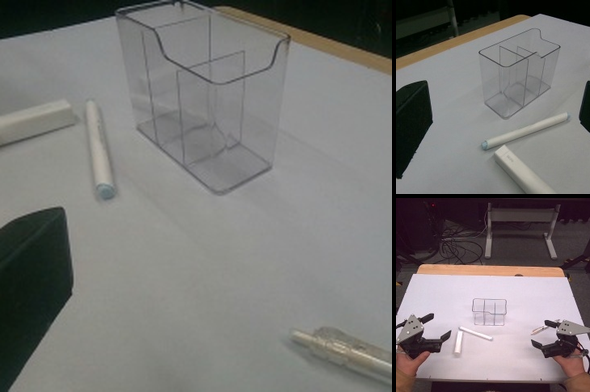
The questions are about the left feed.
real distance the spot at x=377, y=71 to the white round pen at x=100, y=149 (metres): 0.378
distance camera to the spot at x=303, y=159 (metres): 0.292
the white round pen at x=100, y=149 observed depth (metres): 0.291
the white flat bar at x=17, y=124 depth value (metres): 0.311
